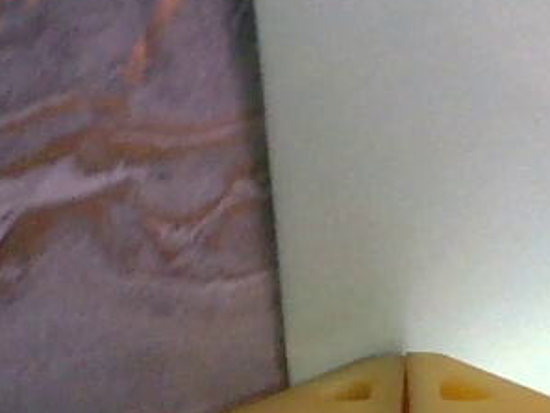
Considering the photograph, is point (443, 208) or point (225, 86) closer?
point (225, 86)

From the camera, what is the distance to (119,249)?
2.61 inches

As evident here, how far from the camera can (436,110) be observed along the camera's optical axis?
3.07 inches

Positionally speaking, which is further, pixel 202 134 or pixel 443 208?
pixel 443 208

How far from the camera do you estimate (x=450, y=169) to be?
84mm

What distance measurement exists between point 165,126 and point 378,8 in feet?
0.07

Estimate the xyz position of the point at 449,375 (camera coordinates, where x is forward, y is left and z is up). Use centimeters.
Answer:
(8.3, -2.0, -1.9)

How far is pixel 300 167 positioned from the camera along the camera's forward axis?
7.2cm

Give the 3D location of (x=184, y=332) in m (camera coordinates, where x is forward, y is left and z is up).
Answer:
(0.075, 0.008, -0.012)

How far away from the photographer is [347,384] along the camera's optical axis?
83mm

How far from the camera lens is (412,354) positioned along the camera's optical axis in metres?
0.09

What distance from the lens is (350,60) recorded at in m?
0.07

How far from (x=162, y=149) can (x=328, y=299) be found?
0.03 metres

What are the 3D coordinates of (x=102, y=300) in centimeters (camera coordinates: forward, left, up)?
(6.8, 1.5, -0.8)

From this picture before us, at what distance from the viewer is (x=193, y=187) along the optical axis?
0.07 meters

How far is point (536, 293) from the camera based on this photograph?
0.347 ft

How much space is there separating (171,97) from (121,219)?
0.01 m
